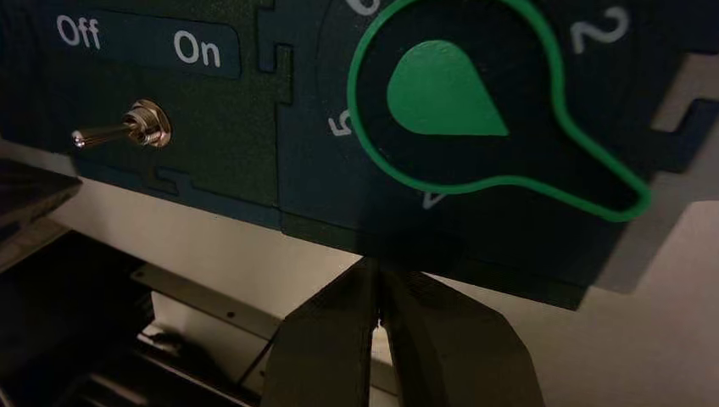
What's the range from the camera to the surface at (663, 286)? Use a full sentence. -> The camera is separated from the surface at (663, 286) by 18cm.
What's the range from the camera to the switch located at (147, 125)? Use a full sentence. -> The camera is separated from the switch located at (147, 125) by 12cm.
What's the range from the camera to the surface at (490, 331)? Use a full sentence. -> The camera is separated from the surface at (490, 331) by 8cm.
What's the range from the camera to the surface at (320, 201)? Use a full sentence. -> The camera is separated from the surface at (320, 201) by 12cm.
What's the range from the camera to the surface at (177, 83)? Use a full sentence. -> The camera is separated from the surface at (177, 83) by 12cm.
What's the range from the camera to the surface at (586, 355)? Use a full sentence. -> The camera is separated from the surface at (586, 355) by 21cm.
